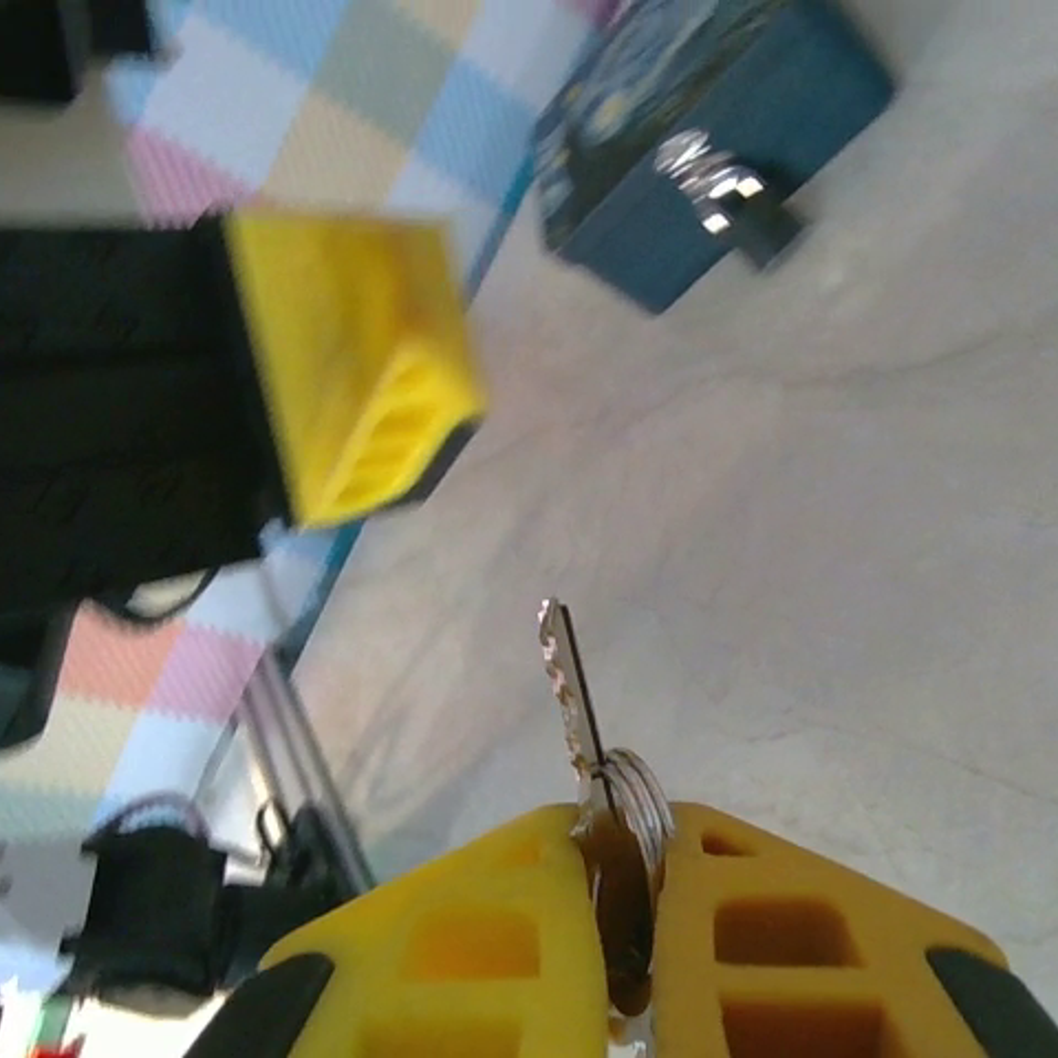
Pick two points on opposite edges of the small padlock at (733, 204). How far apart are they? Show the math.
Physical size ≈ 7.3 cm
Opposite edges: (669, 140), (781, 252)
Size in the image = √((781 − 669)² + (252 − 140)²) = 158 px
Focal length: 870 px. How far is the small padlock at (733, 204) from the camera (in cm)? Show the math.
Distance = focal length × physical size ÷ size in the image = 870 × 7.3 ÷ 158 = 40.2 cm
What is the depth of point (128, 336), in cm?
15.8
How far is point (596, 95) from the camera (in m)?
0.457
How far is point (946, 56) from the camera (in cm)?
37.9
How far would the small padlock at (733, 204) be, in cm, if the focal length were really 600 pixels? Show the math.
Distance = focal length × physical size ÷ size in the image = 600 × 7.3 ÷ 158 = 27.7 cm
